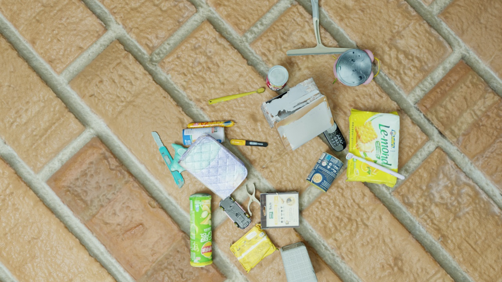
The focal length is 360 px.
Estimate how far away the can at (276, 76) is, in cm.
114.9
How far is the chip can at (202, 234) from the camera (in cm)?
113.4
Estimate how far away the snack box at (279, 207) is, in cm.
114.6
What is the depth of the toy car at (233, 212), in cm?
115.7
